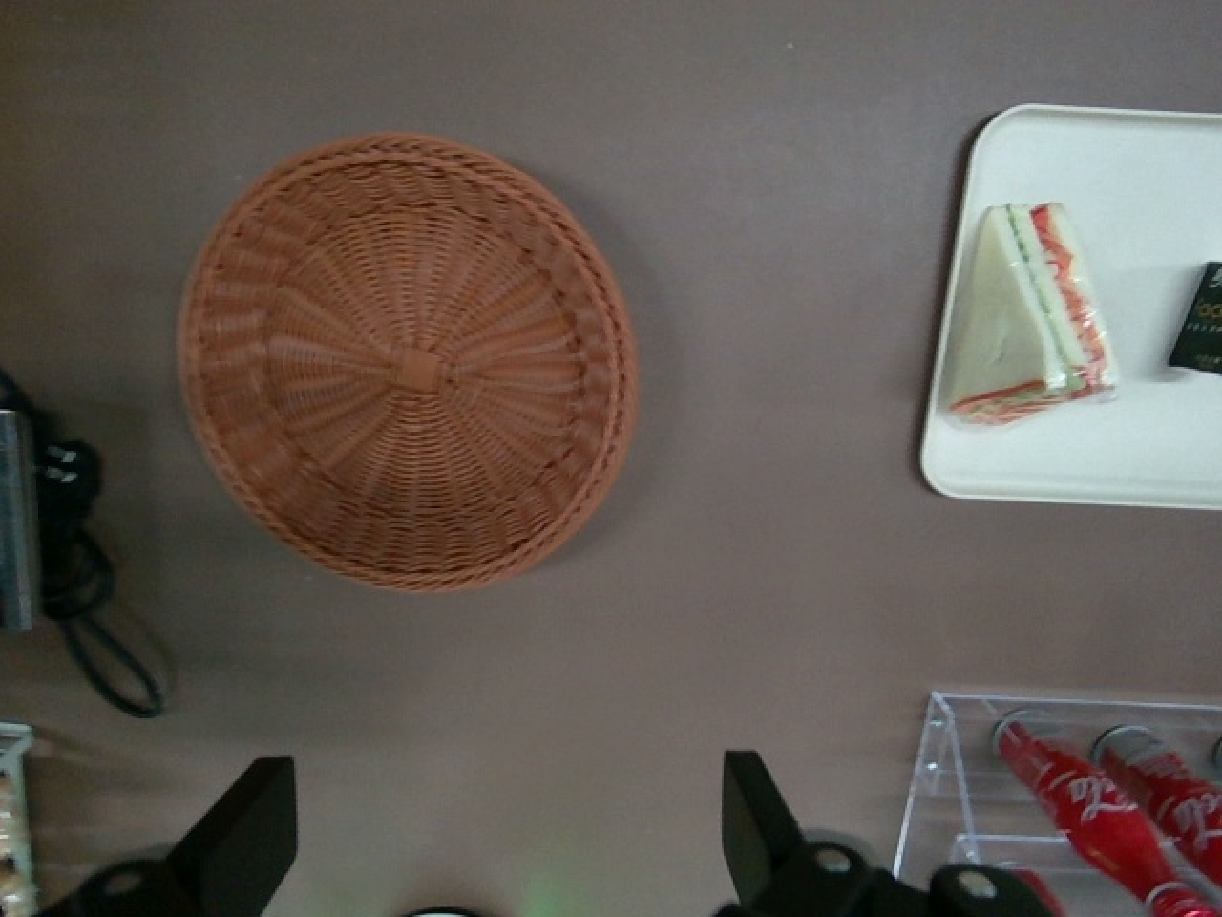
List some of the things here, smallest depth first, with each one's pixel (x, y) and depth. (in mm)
1. wrapped sandwich: [1028, 339], 453 mm
2. white rectangular tray: [1142, 190], 492 mm
3. red Coca-Cola bottle: [1085, 805], 502 mm
4. round wicker basket: [405, 358], 512 mm
5. red Coca-Cola bottle: [1182, 805], 525 mm
6. clear plastic bin: [965, 803], 610 mm

